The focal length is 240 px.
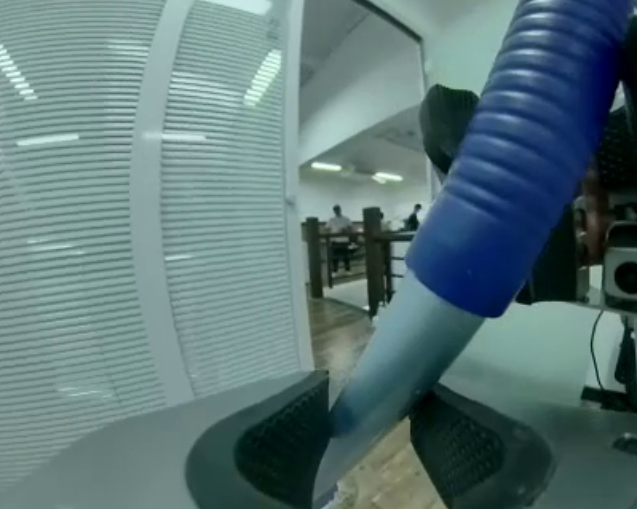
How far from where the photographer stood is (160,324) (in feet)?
2.214

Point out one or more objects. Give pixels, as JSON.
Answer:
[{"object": "silver shaft", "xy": [383, 358]}, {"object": "blue grip", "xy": [534, 115]}]

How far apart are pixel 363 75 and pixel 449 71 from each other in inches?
64.22

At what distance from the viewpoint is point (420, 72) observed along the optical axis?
1.288 m

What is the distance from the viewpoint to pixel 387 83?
2.109m

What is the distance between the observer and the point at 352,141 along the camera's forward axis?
284.6 centimetres

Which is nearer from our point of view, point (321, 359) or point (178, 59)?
point (178, 59)

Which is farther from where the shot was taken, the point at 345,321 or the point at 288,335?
the point at 345,321

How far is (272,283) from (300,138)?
358.2 centimetres

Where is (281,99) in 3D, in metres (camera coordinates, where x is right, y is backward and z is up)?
(-0.153, -0.819, 0.570)

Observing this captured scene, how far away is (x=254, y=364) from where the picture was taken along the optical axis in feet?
2.759

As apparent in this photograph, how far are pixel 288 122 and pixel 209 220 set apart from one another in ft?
1.468

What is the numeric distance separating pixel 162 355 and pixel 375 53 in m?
3.118

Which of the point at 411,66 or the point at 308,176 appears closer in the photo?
the point at 411,66

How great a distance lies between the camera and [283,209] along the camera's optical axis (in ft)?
2.828

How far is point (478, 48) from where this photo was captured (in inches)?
36.09

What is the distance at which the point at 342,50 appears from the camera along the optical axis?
2643 mm

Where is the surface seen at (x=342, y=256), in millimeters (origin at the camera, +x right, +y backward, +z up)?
(437, -4446, -30)
